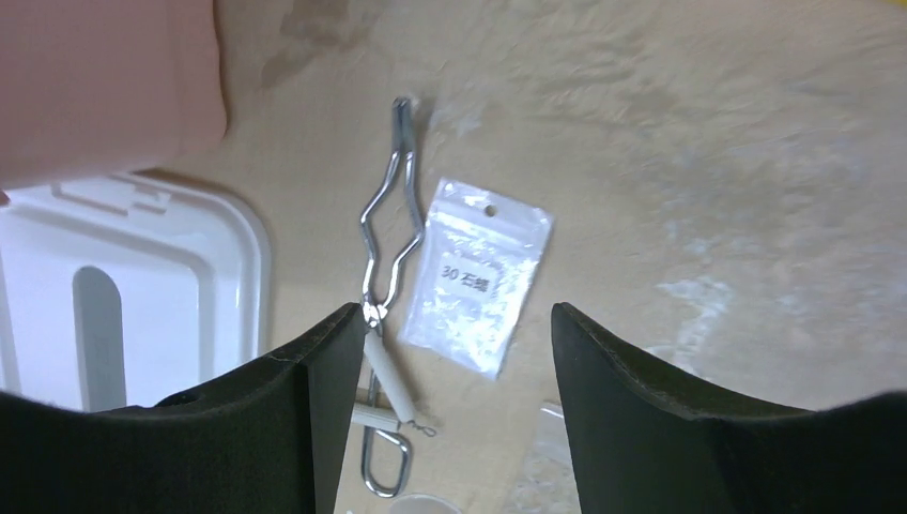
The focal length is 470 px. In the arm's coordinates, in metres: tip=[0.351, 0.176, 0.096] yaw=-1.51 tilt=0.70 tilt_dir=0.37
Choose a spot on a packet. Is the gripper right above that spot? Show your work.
Packet: pixel (486, 230)
Spot straight below the gripper: (501, 256)
Gap right in the image ≈ -0.008 m
Gap up in the image ≈ 0.012 m
Image right, in the arm's axes = (cos(yaw), sin(yaw)) = (cos(-1.51), sin(-1.51)) = (0.061, -0.998)
Image up, in the arm's axes = (-sin(yaw), cos(yaw)) = (0.998, 0.061)
Move = gap right × image right + gap up × image up = -0.008 × (0.061, -0.998) + 0.012 × (0.998, 0.061) = (0.011, 0.009) m
New position = tip + move = (0.351, 0.176) + (0.011, 0.009) = (0.362, 0.185) m
Length of the move = √(0.011² + 0.009²) = 0.014 m
Lined up (within 0.02 m)? 0.014 < 0.02, so yes
